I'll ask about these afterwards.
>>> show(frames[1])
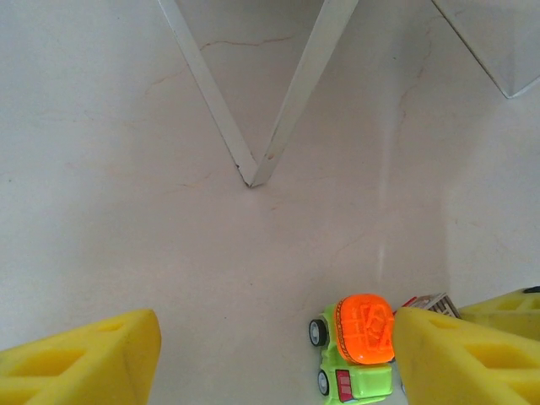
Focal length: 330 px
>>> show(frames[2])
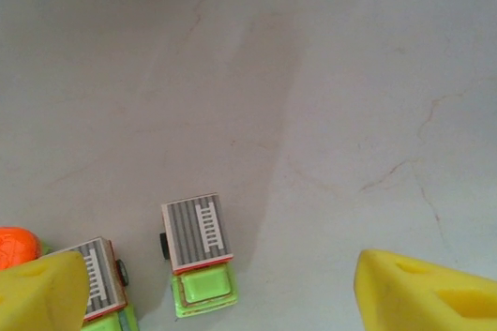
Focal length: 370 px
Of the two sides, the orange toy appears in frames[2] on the left.
